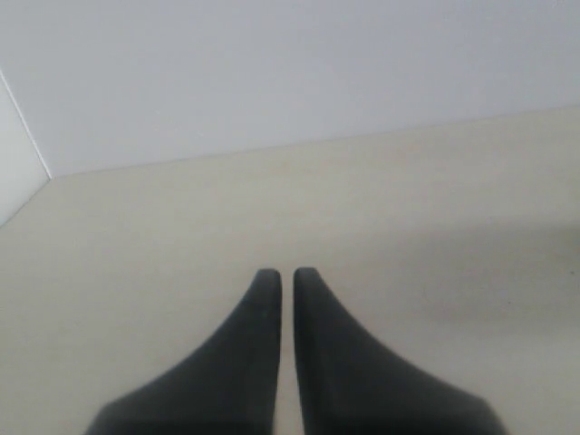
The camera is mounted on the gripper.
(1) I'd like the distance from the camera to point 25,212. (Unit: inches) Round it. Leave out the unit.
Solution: 26
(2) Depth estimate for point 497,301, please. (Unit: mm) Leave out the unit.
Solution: 360
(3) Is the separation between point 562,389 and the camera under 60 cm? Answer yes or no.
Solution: Yes
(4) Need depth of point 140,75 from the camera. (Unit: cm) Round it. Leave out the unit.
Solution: 65
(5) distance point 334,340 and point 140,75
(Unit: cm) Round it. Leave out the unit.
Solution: 64
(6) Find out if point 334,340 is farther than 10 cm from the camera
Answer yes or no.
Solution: No
